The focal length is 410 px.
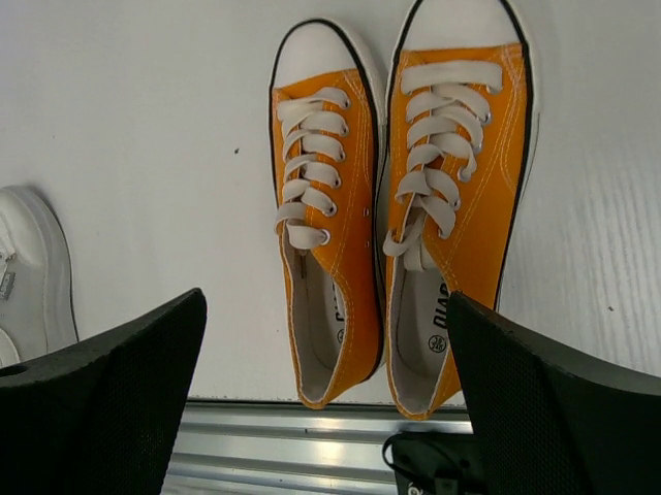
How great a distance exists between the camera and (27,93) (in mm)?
439

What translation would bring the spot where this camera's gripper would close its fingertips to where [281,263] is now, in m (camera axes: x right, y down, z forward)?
(-0.038, -0.005, 0.174)

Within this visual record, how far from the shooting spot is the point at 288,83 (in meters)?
0.266

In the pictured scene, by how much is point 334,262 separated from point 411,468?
170 mm

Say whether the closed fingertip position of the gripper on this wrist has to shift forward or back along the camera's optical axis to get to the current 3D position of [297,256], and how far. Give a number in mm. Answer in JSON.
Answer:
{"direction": "forward", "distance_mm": 102}

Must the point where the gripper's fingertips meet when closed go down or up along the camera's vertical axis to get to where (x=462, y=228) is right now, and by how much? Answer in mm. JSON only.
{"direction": "up", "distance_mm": 28}

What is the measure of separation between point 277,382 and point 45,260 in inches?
10.82

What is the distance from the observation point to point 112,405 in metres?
0.084

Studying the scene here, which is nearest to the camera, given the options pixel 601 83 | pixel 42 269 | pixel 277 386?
pixel 601 83

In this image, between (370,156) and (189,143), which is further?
(189,143)

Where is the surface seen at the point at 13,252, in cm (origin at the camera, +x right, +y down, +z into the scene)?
(-31.5, 0.5, 39.6)

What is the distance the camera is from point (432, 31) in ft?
0.744

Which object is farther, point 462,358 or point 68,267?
point 68,267

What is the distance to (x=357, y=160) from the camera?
0.794 feet

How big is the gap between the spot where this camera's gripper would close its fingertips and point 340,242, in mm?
85

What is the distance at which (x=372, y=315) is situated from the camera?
0.812ft

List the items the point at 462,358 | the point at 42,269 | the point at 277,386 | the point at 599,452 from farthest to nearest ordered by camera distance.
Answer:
the point at 42,269 > the point at 277,386 > the point at 462,358 > the point at 599,452

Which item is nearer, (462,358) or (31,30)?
(462,358)

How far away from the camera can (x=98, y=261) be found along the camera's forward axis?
1.346 ft

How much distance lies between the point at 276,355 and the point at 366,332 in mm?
116

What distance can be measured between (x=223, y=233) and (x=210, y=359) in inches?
4.51

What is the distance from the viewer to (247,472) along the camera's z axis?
35.0 centimetres

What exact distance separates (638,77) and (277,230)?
0.221 meters

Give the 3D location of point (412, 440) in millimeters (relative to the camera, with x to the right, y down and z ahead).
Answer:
(57, 138, 285)

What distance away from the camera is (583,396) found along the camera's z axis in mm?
67

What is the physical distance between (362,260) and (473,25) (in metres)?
0.144

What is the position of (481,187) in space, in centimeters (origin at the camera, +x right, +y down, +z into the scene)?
(8.1, -3.2, 21.8)
